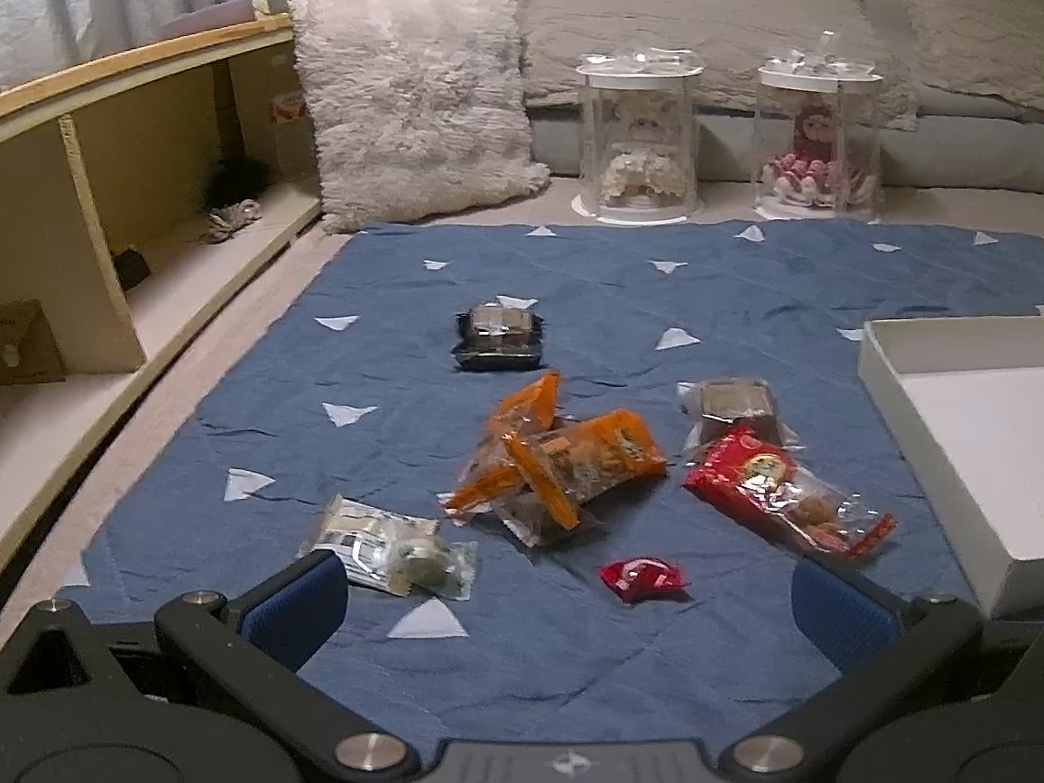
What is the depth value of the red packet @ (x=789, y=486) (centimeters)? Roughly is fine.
approximately 40 cm
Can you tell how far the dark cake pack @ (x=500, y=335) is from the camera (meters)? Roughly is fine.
approximately 0.57 m
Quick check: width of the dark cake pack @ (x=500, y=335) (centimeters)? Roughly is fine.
approximately 7 cm
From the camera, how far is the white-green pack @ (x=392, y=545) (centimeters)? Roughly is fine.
approximately 38 cm
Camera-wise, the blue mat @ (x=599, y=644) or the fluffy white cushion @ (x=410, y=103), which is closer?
the blue mat
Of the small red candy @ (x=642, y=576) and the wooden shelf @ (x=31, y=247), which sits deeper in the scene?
the wooden shelf
